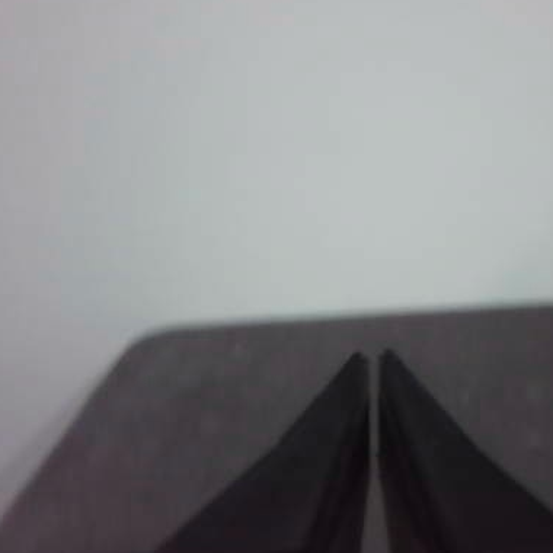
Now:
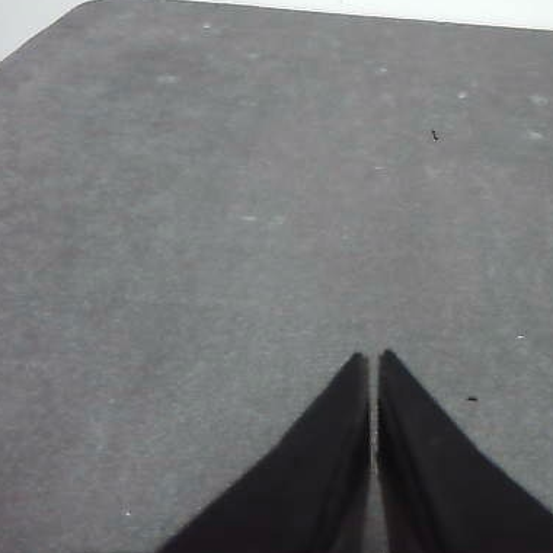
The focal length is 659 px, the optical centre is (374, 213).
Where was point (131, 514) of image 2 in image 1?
out of view
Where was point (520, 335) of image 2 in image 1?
out of view
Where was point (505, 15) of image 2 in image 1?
[491, 294]
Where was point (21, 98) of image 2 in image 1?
[91, 469]
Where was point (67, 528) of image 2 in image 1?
out of view
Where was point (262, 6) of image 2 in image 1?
[283, 317]
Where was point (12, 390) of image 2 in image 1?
out of view
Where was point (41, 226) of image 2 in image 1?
out of view
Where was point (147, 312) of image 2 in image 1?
out of view
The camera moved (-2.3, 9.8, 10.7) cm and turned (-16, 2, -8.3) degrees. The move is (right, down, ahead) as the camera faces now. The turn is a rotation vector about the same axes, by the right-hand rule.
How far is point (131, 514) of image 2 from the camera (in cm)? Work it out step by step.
Match in image 1: out of view, so can't triangulate
Depth ≈ 21.9 cm
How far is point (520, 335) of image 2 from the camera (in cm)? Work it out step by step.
Match in image 1: out of view, so can't triangulate
Depth ≈ 30.5 cm
